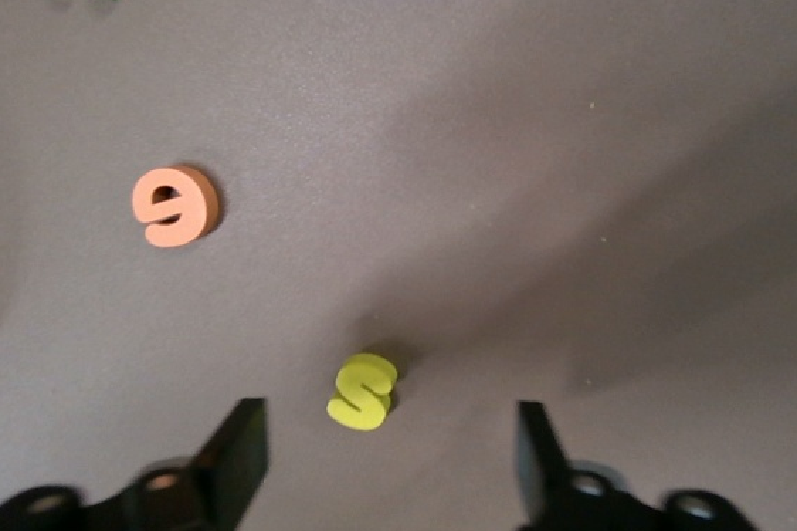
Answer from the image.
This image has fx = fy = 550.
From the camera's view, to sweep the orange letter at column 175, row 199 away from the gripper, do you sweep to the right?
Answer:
no
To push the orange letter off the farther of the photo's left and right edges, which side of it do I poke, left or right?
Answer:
left
